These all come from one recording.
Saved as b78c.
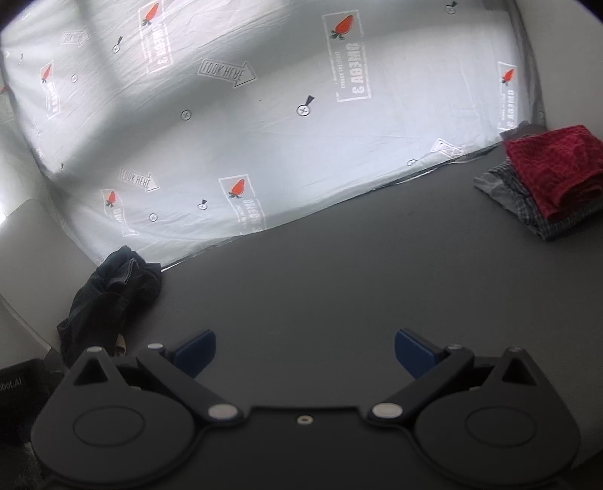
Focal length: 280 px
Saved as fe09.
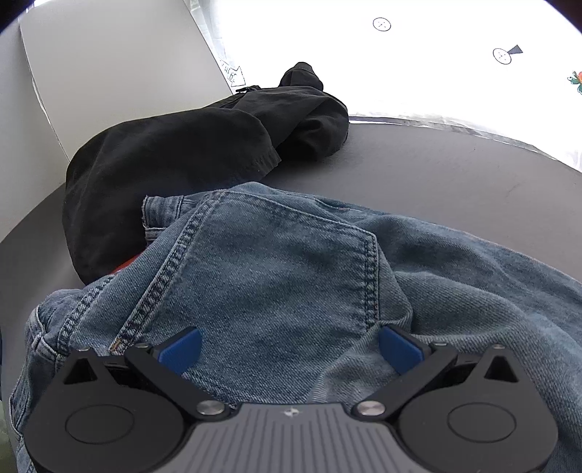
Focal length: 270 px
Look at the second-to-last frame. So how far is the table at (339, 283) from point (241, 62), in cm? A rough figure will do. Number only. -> 53
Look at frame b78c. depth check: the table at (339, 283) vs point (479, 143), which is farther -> point (479, 143)
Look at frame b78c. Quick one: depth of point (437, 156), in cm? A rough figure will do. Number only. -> 67
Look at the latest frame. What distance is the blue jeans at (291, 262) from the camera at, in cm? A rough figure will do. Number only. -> 17
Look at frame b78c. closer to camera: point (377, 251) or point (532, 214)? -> point (532, 214)
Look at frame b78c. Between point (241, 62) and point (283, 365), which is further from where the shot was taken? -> point (241, 62)
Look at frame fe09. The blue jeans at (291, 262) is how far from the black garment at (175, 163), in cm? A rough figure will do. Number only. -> 17
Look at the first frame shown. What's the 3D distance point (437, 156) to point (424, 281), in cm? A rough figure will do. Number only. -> 43
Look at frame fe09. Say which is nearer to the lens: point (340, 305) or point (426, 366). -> point (426, 366)
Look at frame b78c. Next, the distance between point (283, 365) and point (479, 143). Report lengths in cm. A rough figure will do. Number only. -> 78
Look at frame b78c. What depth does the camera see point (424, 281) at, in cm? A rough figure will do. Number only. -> 43
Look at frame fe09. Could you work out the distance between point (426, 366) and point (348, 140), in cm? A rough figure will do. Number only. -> 38
